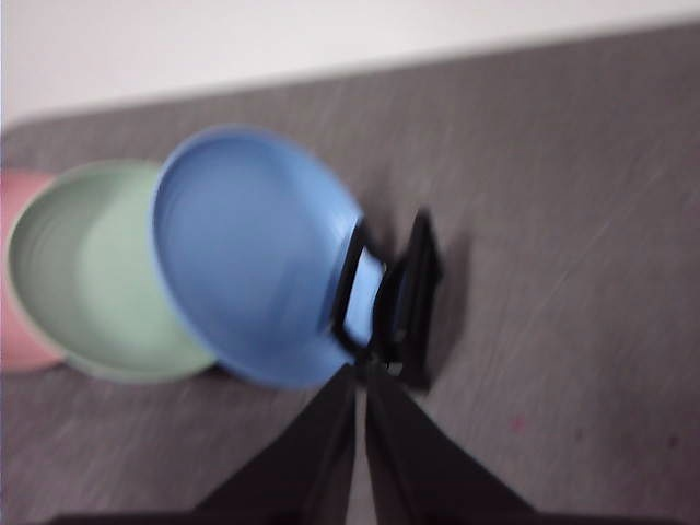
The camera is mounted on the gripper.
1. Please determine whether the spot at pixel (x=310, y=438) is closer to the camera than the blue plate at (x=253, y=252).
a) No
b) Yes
b
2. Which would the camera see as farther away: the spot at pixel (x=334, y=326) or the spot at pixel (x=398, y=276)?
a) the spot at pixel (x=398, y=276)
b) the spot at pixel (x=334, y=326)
a
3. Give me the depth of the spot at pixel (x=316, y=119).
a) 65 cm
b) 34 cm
a
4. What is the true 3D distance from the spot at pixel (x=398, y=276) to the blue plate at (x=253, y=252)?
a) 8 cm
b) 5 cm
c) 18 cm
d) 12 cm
d
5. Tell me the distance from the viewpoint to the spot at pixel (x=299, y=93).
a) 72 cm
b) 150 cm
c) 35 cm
a
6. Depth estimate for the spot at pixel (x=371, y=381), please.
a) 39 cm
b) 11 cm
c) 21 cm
b
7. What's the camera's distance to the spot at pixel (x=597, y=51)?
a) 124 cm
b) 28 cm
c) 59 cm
c
